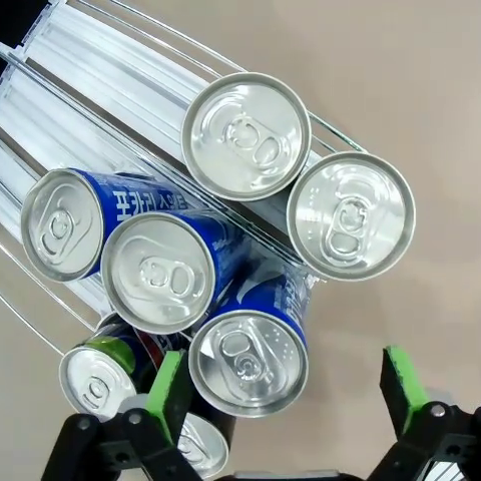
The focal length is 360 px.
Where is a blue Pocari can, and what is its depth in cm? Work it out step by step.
Position in the image: (249, 353)
Endpoints: (194, 336), (305, 339)
Size in the image = sqrt((305 - 194)^2 + (339 - 336)^2) = 111 px
Physical size ≈ 4.6 cm
Distance from the camera = focal length * physical size / size in the image = 360 * 4.6 / 111 = 14.9 cm
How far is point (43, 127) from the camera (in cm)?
26.8
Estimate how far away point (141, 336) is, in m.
0.193
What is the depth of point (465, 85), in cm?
27.0
